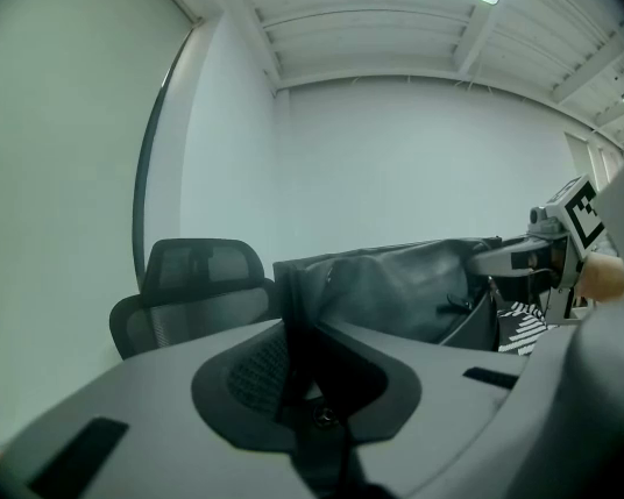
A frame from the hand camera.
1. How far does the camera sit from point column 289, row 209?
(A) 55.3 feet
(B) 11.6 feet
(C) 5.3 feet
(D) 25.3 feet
C
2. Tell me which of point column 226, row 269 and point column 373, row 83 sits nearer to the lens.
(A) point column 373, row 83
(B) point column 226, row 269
B
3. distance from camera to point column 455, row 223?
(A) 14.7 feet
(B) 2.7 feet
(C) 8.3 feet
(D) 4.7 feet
D
